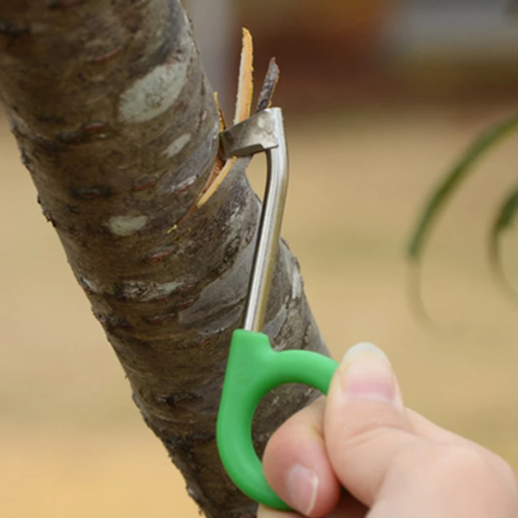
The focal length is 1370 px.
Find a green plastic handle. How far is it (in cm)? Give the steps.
Position in the image: (247, 397)
Edges: (238, 486), (267, 336)
Apparent span = √((267 − 238)² + (486 − 336)²) = 153 px
Physical span ≈ 4.4 cm
Depth = focal length × physical span / apparent span = 1370 × 4.4 / 153 = 39.4 cm
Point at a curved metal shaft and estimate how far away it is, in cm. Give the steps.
Position in the image: (272, 201)
Edges: (261, 330), (263, 111)
Apparent span = √((263 − 261)² + (330 − 111)²) = 219 px
Physical span ≈ 6.4 cm
Depth = focal length × physical span / apparent span = 1370 × 6.4 / 219 = 40.0 cm
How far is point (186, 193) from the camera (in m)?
0.379
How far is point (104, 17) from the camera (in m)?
0.334
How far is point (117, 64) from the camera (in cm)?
34.3
